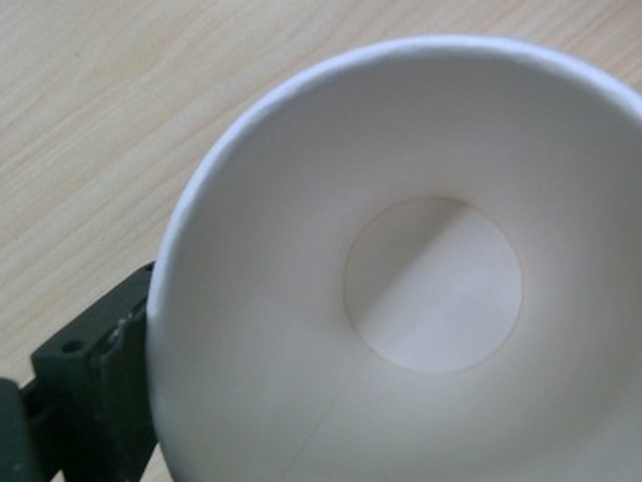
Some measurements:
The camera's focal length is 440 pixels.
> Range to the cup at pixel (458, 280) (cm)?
Roughly 12.1 cm.
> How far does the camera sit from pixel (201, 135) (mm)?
Roughly 186 mm from the viewpoint.
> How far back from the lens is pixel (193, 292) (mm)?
It's 72 mm away.
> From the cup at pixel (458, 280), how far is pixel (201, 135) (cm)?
That's roughly 12.2 cm.
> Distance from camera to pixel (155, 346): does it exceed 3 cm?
Yes.
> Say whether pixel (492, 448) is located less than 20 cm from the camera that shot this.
Yes.
